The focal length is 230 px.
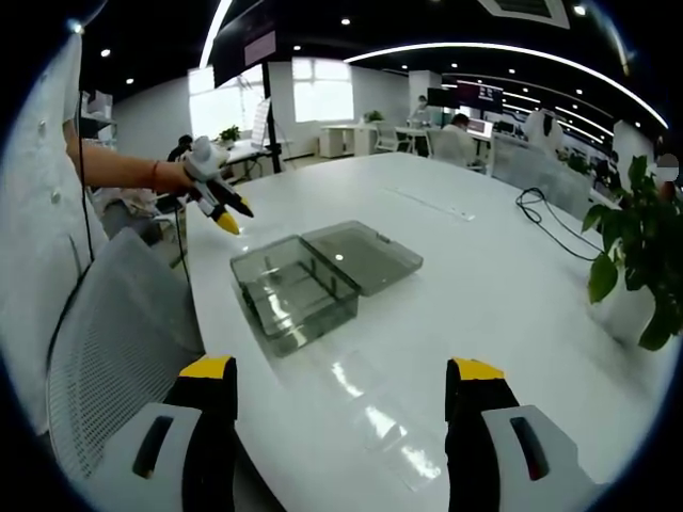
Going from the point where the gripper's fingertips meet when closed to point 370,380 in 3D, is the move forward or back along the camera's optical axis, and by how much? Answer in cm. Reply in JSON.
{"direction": "forward", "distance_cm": 7.9}

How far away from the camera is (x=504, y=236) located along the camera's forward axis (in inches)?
16.61

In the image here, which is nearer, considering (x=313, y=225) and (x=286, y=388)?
(x=286, y=388)

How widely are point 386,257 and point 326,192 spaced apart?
0.382m

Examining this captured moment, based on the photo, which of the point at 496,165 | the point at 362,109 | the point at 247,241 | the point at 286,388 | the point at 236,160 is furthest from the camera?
the point at 362,109

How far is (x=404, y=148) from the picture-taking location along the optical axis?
10.830ft

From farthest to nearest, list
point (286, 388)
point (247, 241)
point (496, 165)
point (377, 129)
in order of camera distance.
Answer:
point (377, 129)
point (496, 165)
point (247, 241)
point (286, 388)

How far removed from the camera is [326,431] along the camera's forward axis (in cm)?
16.1

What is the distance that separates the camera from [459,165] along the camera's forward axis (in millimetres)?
1827

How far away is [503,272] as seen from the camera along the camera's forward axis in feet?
1.058

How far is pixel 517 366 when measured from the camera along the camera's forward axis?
18.6cm

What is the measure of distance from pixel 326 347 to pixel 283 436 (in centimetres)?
11.2

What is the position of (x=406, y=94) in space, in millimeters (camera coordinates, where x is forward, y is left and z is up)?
(5112, -1867, 4893)

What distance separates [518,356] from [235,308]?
0.379 m

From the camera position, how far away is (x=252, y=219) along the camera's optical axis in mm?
521

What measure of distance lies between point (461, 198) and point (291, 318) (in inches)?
23.48

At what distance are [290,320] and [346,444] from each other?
162 millimetres

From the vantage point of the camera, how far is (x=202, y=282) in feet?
1.097

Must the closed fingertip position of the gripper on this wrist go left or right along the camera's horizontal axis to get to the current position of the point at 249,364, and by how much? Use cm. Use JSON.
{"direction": "left", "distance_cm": 10.8}

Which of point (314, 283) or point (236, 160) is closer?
point (314, 283)

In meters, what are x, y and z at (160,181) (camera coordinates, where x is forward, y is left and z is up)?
(0.300, 0.338, 0.148)

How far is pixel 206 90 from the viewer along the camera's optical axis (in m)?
2.934

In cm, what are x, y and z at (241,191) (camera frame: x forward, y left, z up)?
(72.5, 35.9, 24.9)

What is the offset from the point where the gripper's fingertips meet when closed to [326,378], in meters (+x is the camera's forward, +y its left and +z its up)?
(0.083, 0.021, -0.057)

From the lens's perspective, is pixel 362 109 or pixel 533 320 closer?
pixel 533 320

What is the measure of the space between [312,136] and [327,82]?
57.22 inches

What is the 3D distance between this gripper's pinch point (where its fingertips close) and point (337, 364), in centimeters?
10.7
